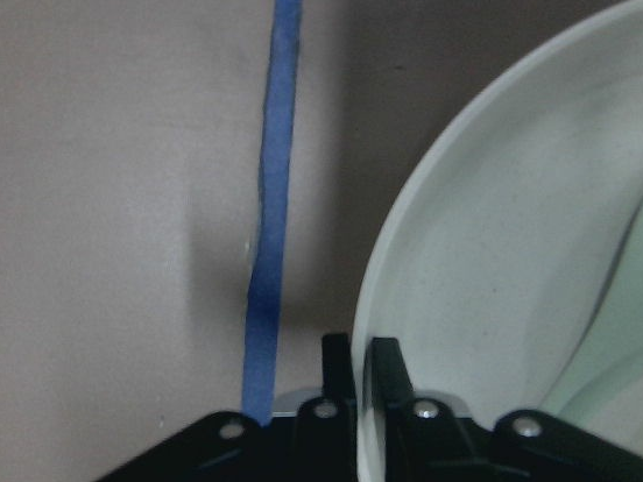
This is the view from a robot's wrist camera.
The 3D distance between pixel (x=598, y=4) and pixel (x=18, y=312) comes to 0.19 m.
The z-distance from the camera to pixel (x=6, y=321) is 0.17 m.
Pixel (x=368, y=316) is at a depth of 0.14 m.
The distance of pixel (x=6, y=321) from pixel (x=368, y=316) is about 0.11 m.
Looking through the camera, pixel (x=32, y=267) is about 0.17 m away.
